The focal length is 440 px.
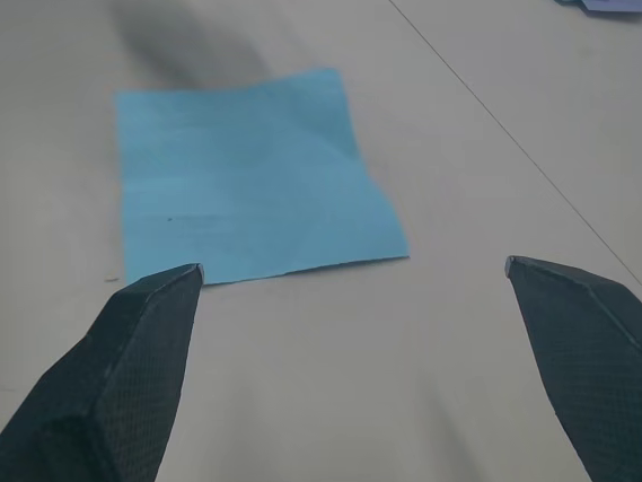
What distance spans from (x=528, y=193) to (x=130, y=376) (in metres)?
0.274

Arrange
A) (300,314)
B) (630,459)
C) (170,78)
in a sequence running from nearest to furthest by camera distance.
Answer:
1. (630,459)
2. (300,314)
3. (170,78)

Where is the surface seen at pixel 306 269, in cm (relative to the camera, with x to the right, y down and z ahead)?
(-0.7, 1.4, 22.4)

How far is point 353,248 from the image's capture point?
23.5 centimetres

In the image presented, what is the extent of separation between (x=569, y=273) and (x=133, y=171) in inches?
8.75

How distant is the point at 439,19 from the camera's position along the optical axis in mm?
386

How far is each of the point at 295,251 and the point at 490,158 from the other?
0.511 ft

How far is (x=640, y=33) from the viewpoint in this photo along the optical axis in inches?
17.02

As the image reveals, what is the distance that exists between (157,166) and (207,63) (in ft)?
0.328

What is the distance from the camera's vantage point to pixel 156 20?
31.8 cm

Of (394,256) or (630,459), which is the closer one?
(630,459)

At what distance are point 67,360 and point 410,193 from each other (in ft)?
0.739

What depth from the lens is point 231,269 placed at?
8.54 inches

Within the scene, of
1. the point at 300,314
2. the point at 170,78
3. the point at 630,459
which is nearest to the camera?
the point at 630,459

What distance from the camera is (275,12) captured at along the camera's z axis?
1.142 ft

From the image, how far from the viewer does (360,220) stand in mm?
246

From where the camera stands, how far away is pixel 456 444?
7.24 inches

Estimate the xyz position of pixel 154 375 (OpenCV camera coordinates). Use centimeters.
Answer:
(-2.8, 2.2, 7.3)

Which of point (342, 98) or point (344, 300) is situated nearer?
point (344, 300)

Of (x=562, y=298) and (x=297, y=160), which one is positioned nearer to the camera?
(x=562, y=298)

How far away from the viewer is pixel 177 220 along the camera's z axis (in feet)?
0.745

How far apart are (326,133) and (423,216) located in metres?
0.082

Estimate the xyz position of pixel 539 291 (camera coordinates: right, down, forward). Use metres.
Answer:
(0.045, 0.010, 0.090)
